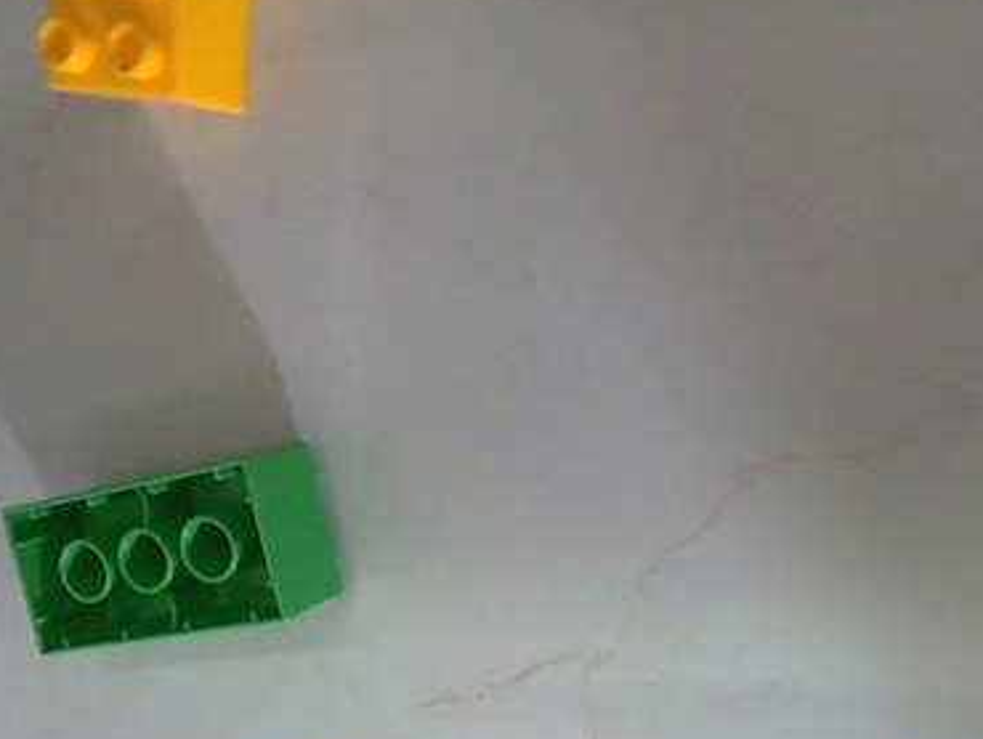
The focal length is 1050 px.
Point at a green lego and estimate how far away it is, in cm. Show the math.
Position in the image: (224, 543)
Edges: (157, 477), (192, 630)
Apparent size = √((192 - 157)² + (630 - 477)²) = 157 px
True size ≈ 3.0 cm
Depth = focal length × true size / apparent size = 1050 × 3.0 / 157 = 20.1 cm
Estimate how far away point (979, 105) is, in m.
0.161
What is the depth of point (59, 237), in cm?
22.4
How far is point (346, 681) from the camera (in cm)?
21.7
